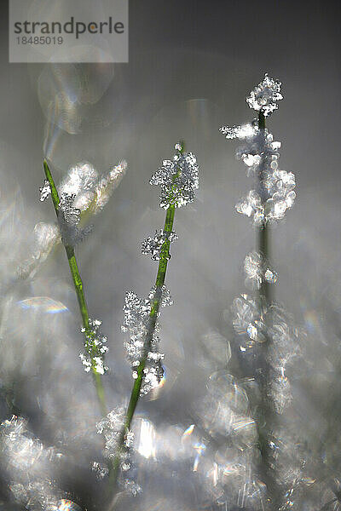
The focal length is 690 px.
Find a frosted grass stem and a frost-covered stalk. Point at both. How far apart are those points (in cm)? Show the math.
Frosted grass stem: at (264, 352), depth: about 8.7 cm
Frost-covered stalk: at (258, 272), depth: about 9.1 cm
Offset in the image plane: about 1.0 cm
Depth offset = 9.1 - 8.7 = 0.4 cm
Straight-line distance = sqrt(offset in the image plane^2 + depth offset^2) = sqrt(1.0^2 + 0.4^2) = 1.1 cm
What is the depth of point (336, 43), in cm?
9.5
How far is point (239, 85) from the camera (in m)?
0.096
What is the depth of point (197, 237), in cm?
9.5
